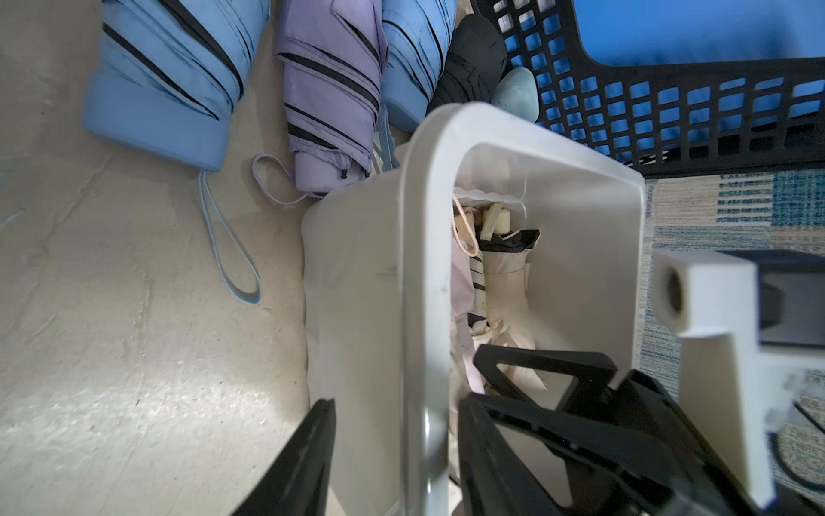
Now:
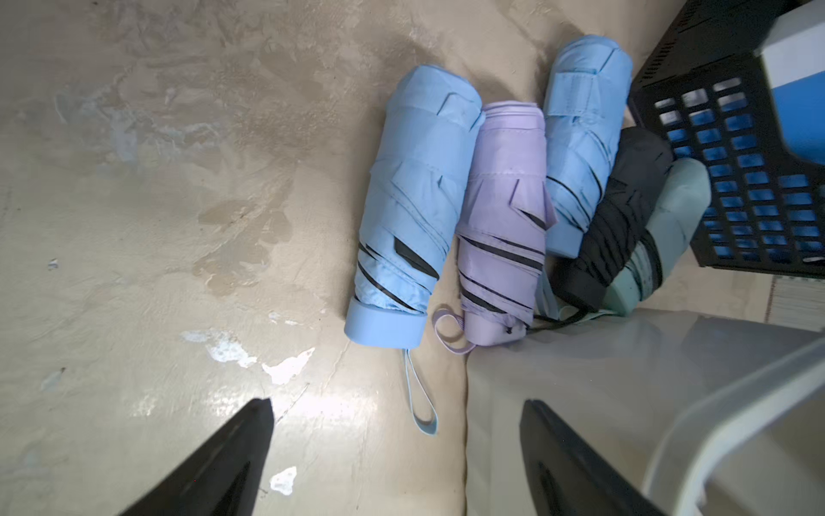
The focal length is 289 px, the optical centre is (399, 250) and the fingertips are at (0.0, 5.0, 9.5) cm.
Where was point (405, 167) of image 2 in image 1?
out of view
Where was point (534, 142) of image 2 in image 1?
out of view
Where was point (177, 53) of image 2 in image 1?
out of view
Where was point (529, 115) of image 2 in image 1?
out of view
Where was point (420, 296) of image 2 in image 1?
[208, 89]
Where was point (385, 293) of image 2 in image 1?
[142, 61]
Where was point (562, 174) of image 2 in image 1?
[399, 18]
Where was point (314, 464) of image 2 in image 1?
[45, 336]
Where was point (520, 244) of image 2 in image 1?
[346, 62]
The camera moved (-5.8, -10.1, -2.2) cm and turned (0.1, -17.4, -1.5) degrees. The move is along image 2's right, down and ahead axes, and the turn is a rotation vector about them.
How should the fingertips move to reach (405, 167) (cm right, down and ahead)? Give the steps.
In image 1: out of view, so can't triangulate
Depth ≈ 16.1 cm
Right of the camera ≈ 0.3 cm
Down from the camera ≈ -4.3 cm
Offset = (right, down, depth) - fingertips = (0.3, -4.3, 16.1) - (0.0, 5.0, 9.5) = (0.3, -9.3, 6.6) cm
Would closing now pinch that exact spot? no
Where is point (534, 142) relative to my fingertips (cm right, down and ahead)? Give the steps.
In image 1: out of view, so can't triangulate
Depth ≈ 19.3 cm
Right of the camera ≈ 9.1 cm
Down from the camera ≈ -6.8 cm
Offset = (right, down, depth) - fingertips = (9.1, -6.8, 19.3) - (0.0, 5.0, 9.5) = (9.1, -11.8, 9.8) cm
Would closing now pinch that exact spot? no
